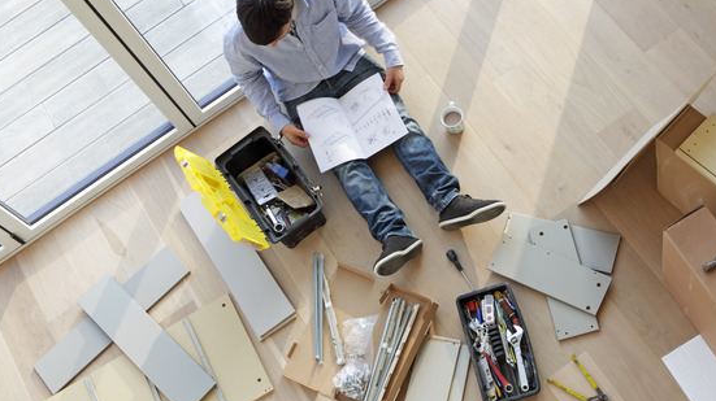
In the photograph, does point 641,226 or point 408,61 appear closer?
point 641,226

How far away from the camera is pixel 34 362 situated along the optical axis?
104 inches

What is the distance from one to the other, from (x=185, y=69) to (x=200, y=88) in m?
0.11

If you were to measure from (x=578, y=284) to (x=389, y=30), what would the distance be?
3.76 ft

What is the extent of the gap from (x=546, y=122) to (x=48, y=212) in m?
1.91

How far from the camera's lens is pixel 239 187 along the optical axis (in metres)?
2.52

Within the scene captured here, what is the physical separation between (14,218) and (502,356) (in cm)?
184

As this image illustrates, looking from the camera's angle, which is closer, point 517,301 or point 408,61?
point 517,301

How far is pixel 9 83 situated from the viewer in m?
2.53

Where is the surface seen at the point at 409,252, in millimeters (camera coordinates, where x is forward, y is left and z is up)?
(2331, -173, -172)

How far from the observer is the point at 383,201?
245cm

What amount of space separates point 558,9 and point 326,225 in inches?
47.5

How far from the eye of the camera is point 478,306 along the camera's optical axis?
7.49 ft

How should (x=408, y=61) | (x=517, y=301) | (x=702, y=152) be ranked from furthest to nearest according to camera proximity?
(x=408, y=61)
(x=517, y=301)
(x=702, y=152)

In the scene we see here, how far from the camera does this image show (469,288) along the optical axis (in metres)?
2.37

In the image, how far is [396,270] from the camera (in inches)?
93.9

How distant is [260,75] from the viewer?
97.1 inches

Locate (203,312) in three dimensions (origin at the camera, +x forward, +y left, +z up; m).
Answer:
(2.55, 0.54, -0.40)

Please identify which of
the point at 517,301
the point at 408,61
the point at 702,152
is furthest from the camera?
the point at 408,61

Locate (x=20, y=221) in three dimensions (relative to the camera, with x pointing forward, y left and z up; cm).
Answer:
(275, 125, -8)

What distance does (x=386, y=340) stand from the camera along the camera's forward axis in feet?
7.58

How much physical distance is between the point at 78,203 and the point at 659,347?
217 cm
